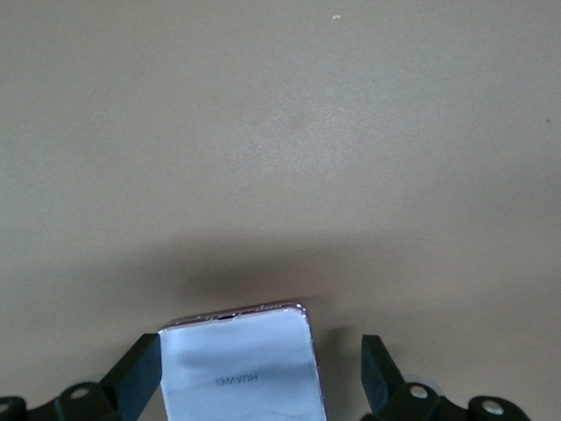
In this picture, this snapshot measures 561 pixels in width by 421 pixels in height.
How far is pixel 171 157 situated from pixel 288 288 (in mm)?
87

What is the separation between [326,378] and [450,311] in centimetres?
7.1

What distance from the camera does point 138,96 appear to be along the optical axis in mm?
163

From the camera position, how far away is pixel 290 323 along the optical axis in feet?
0.498

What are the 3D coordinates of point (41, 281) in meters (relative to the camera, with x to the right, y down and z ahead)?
(-0.120, 0.034, 0.168)

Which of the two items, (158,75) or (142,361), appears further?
(158,75)

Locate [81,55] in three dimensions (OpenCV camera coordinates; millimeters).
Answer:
(-97, -76, 162)

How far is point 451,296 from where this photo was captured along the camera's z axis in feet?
0.559

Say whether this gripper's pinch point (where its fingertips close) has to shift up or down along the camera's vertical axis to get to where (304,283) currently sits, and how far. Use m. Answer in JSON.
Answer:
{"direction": "up", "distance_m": 0.028}

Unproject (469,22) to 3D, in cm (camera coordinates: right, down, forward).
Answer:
(9.0, -9.3, 16.4)

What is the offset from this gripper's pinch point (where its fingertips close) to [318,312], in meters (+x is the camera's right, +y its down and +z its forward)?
(0.028, -0.013, 0.006)

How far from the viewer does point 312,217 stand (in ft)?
0.550

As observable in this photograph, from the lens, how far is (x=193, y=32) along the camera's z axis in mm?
162

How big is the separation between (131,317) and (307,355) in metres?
0.089

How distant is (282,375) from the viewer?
0.501ft

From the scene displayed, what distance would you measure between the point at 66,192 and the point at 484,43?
0.713ft

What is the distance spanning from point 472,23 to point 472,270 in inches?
4.78

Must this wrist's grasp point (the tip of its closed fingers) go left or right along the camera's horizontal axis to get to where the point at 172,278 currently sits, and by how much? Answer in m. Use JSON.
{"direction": "left", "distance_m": 0.045}

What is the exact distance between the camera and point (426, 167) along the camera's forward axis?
167 mm

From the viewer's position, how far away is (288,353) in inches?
6.00

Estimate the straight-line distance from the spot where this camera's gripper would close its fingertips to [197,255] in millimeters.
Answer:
53

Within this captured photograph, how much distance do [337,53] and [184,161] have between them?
0.091m

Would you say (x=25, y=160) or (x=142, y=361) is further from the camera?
(x=25, y=160)

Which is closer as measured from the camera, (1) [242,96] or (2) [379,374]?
(2) [379,374]

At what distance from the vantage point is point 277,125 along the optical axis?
0.541 feet
